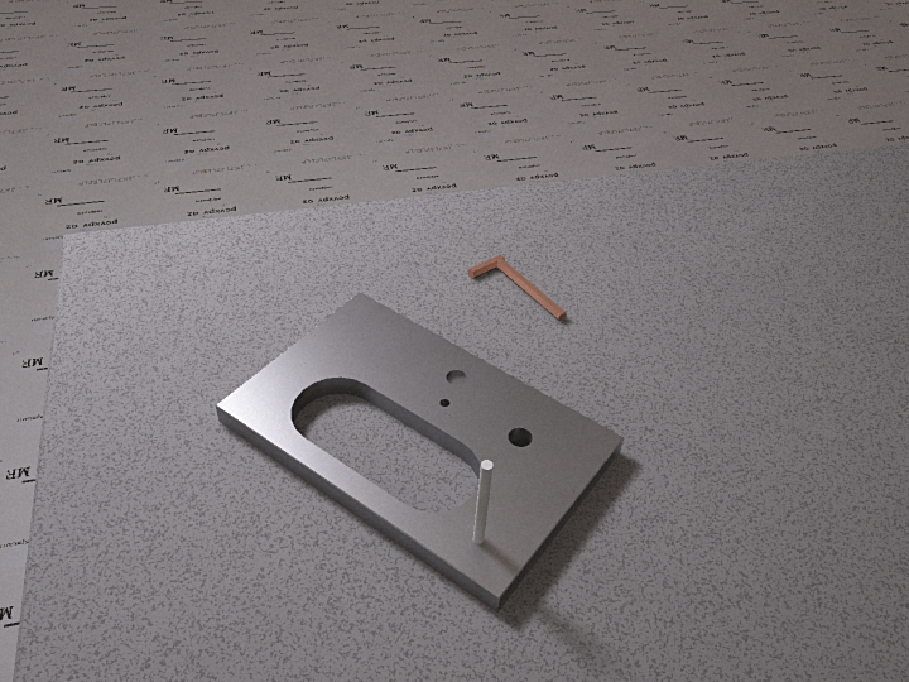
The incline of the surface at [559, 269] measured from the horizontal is 0 degrees.
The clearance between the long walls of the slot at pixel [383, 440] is 0.041 meters.
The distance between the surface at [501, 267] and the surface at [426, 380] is 0.102 meters.
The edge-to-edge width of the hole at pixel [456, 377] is 0.010 meters.
